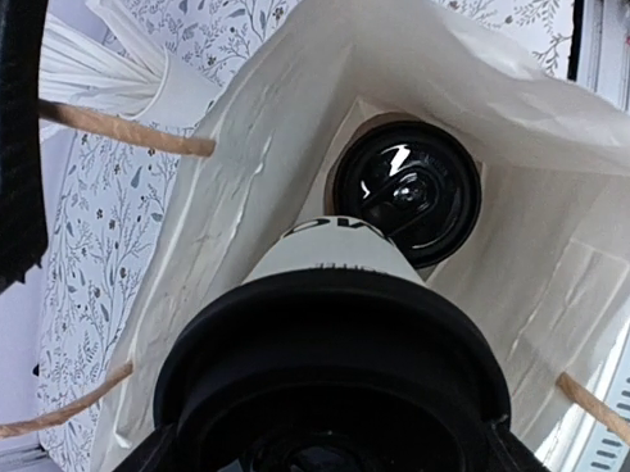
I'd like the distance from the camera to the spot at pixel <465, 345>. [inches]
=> around 3 inches
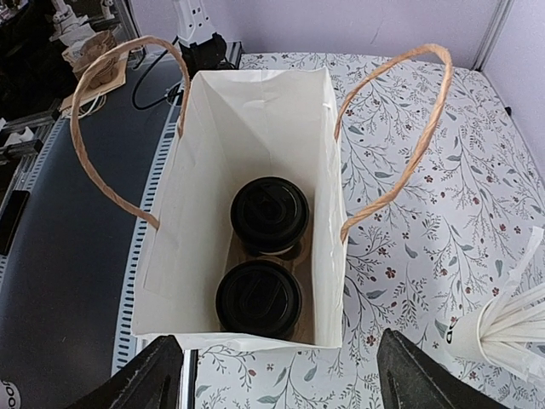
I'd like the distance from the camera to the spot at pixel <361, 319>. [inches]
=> around 15 inches
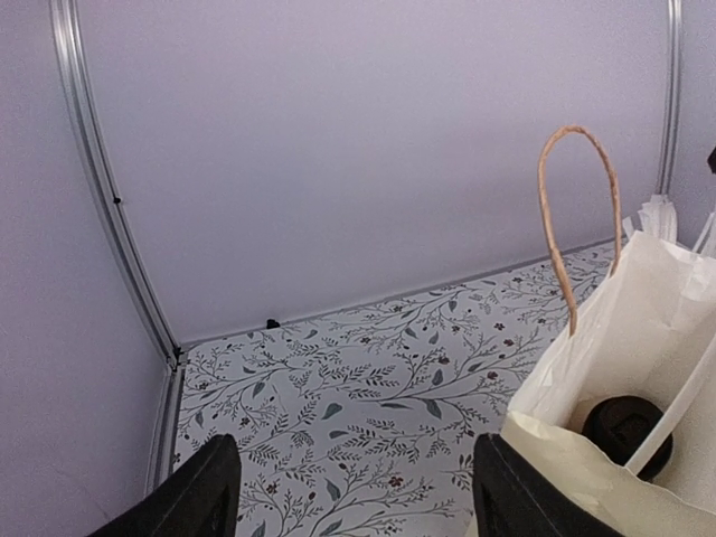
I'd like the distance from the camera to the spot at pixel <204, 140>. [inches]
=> around 20 inches
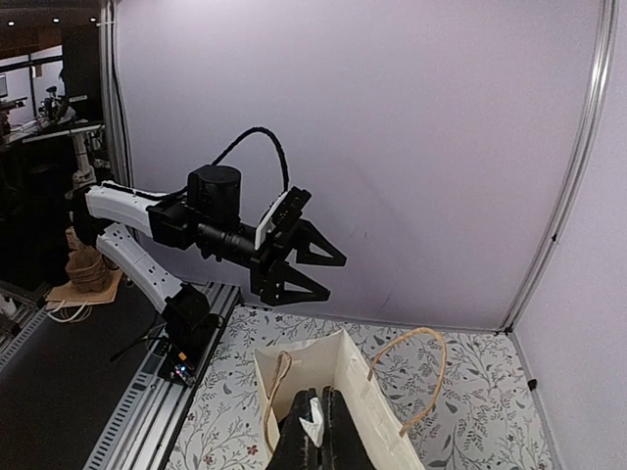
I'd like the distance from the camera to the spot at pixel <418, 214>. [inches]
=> around 27 inches
